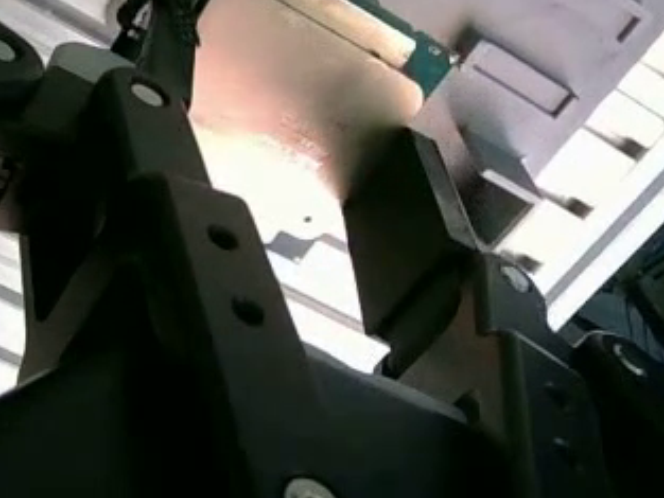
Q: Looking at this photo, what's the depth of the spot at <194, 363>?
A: Looks like 75 mm.
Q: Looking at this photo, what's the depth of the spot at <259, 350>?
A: Looks like 79 mm.
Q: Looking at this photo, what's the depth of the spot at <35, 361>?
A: Looks like 105 mm.
